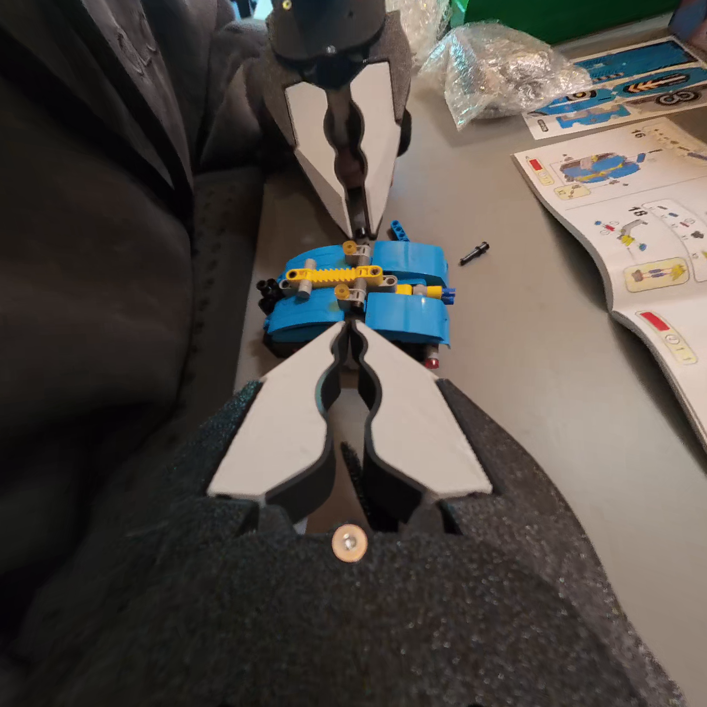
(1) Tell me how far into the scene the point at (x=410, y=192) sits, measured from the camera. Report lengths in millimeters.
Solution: approximately 284 mm
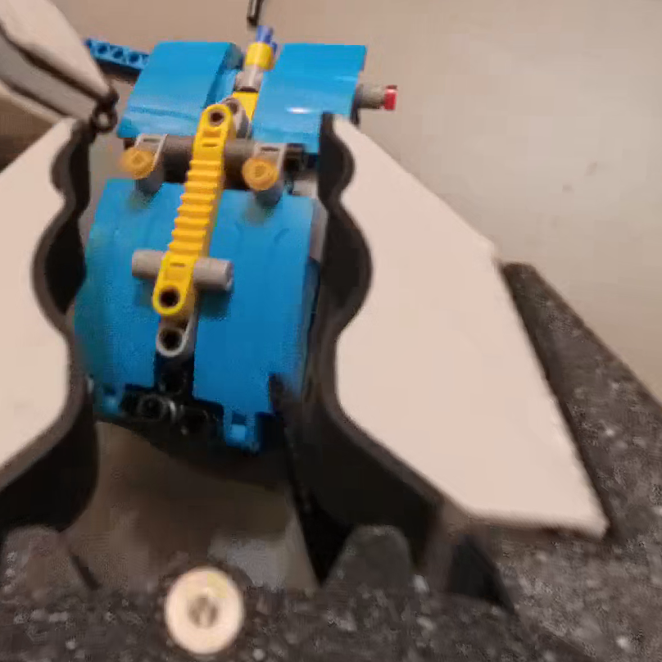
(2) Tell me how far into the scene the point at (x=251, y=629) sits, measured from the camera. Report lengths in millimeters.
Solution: approximately 56 mm
